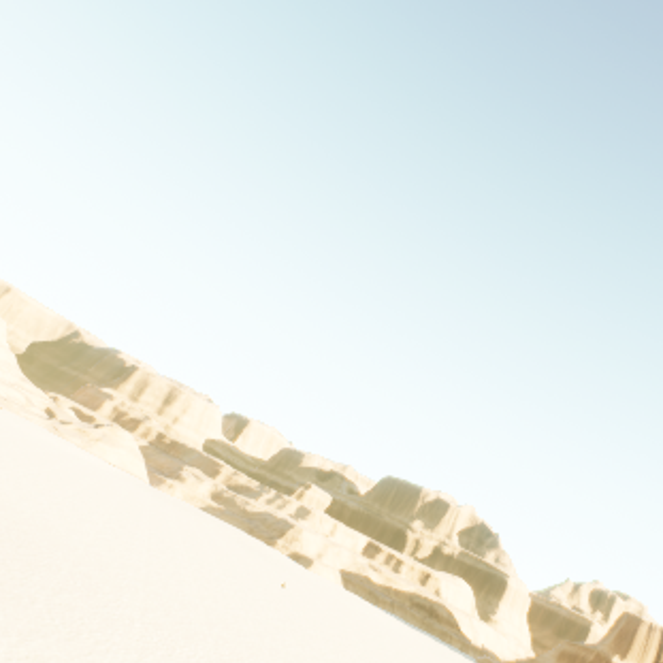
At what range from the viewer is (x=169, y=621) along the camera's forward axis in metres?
23.8

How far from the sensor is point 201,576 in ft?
126

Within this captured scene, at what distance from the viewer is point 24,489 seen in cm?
3786

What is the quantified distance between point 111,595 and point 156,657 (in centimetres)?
530

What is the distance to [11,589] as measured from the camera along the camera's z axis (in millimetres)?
18783

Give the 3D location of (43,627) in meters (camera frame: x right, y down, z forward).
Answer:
(-6.51, 7.08, 16.88)

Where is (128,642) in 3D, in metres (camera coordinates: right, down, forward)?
(-5.23, 8.53, 18.95)

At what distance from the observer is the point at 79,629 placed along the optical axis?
18030 mm

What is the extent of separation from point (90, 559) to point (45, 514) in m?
6.38

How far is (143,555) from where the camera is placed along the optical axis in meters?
35.7

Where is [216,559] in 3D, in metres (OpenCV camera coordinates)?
(-7.95, 17.19, 51.24)

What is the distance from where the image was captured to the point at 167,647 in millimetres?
20369

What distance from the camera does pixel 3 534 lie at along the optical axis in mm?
24855

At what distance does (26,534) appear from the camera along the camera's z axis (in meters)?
26.8
